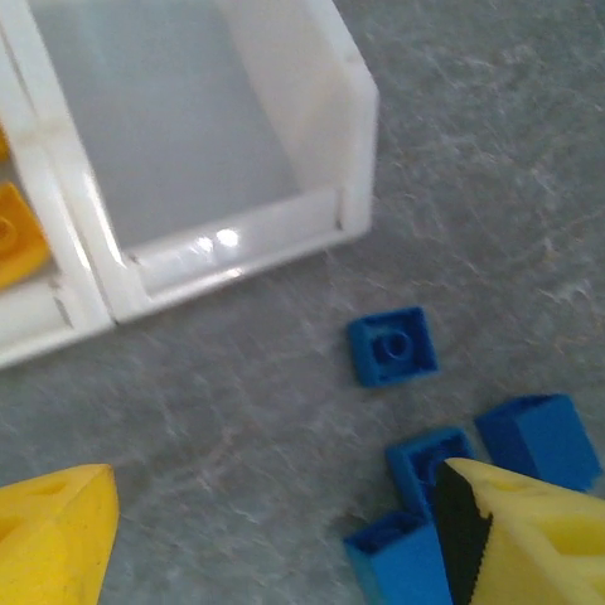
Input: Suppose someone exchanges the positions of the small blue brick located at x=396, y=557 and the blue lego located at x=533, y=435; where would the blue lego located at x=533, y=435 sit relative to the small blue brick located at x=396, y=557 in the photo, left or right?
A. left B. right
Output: A. left
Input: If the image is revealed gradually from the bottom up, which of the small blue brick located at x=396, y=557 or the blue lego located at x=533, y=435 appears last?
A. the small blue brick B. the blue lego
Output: B. the blue lego
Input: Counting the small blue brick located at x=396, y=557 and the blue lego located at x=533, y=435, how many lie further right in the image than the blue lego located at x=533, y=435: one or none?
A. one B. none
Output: B. none
